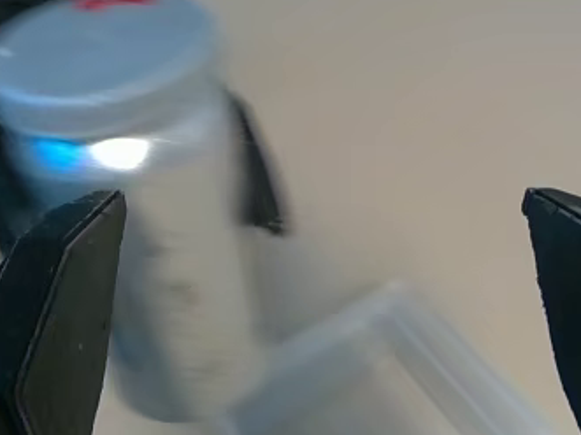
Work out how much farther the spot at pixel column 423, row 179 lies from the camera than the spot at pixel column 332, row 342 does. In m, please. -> About 0.076 meters
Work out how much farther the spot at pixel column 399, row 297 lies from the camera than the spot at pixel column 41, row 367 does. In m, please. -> About 0.268 meters
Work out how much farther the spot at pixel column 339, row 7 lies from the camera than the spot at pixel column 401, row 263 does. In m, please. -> About 0.211 meters
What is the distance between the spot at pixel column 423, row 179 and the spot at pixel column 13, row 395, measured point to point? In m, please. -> About 0.364 meters
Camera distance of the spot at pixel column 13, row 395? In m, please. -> About 0.079 meters
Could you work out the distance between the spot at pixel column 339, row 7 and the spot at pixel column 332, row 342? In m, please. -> About 0.344 meters
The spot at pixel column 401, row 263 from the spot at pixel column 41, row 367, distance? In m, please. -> About 0.305 meters
